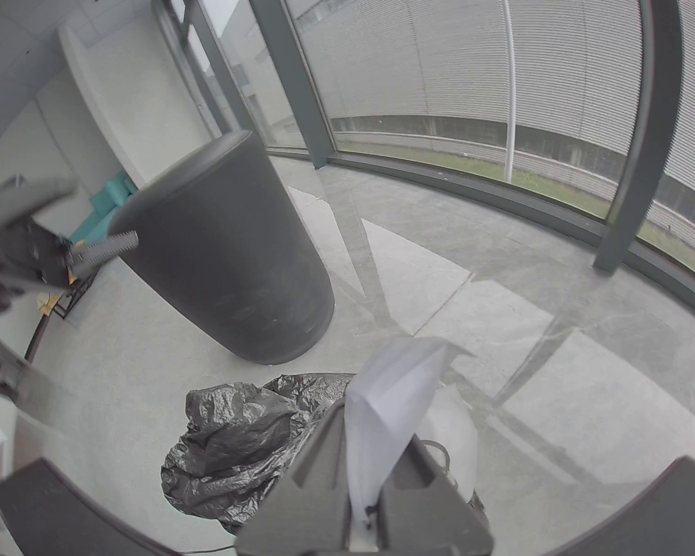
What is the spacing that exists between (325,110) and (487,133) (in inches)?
37.89

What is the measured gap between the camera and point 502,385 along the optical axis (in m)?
0.36

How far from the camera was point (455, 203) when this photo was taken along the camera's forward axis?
2.531 ft

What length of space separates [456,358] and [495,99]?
2.428 feet

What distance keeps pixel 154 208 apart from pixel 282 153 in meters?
2.08

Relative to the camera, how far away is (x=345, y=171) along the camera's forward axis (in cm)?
125.4

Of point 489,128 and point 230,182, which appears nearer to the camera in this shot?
point 230,182

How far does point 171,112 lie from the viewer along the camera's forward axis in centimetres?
249.1

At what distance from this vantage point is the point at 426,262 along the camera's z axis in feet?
2.05

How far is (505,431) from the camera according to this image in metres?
0.31

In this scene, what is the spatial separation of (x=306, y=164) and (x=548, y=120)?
1.48 meters

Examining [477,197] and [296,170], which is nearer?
[477,197]

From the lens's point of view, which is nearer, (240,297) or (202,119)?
(240,297)

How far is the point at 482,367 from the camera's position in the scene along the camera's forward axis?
398 mm

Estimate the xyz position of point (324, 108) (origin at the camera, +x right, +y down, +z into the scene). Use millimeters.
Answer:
(-144, -988, 1171)

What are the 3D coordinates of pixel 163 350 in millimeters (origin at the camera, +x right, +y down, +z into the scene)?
(-686, 268, 712)

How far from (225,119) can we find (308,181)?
2610mm

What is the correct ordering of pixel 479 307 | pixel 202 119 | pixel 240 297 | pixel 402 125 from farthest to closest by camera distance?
pixel 202 119 > pixel 402 125 > pixel 479 307 > pixel 240 297

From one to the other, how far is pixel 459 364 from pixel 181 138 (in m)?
4.29

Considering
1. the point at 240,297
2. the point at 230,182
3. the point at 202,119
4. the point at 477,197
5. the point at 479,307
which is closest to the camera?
the point at 230,182

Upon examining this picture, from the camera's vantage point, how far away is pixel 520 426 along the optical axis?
301mm

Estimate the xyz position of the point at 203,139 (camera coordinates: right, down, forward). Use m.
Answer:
(-2.295, -2.152, 2.984)

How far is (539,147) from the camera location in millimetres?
502
